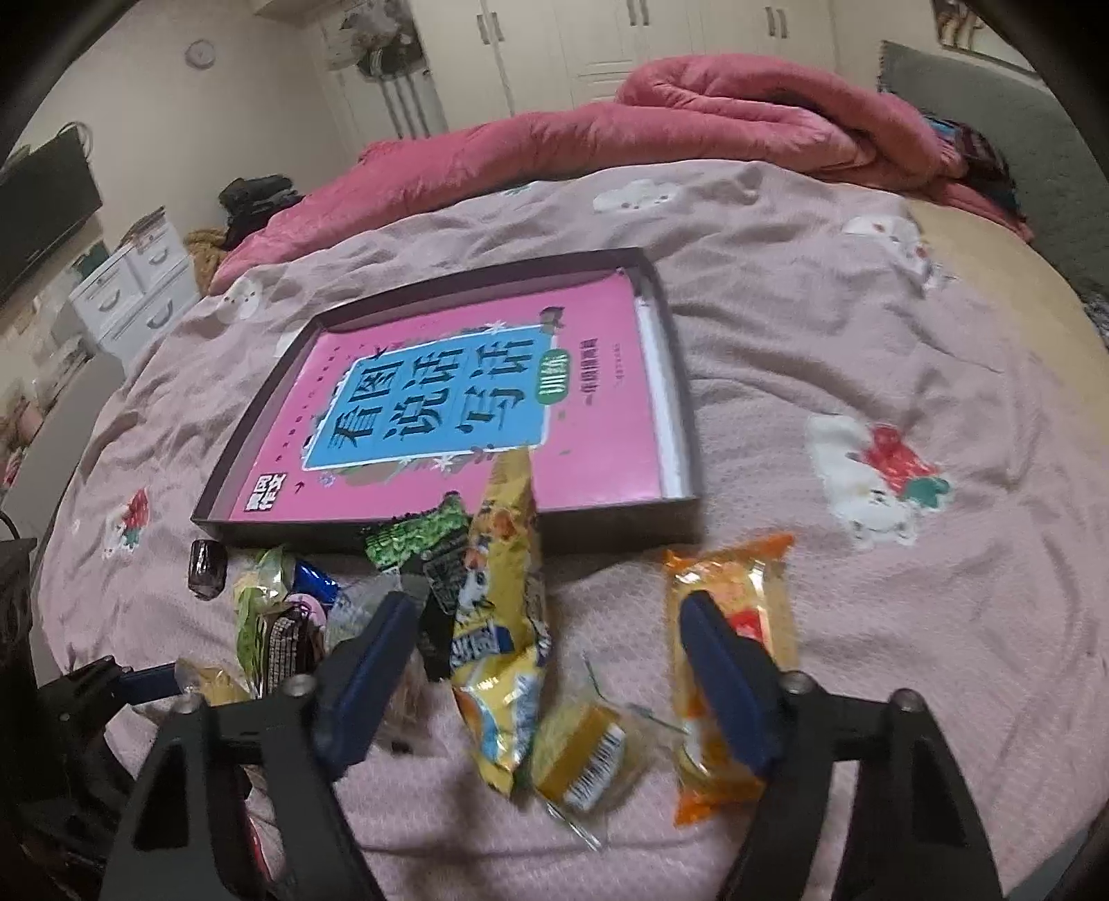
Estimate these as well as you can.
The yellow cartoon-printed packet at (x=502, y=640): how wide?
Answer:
~3.1 cm.
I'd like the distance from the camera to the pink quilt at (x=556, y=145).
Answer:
~53.2 cm.
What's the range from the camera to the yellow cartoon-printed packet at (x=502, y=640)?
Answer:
~13.1 cm.
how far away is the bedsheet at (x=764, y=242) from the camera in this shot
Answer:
~29.0 cm.
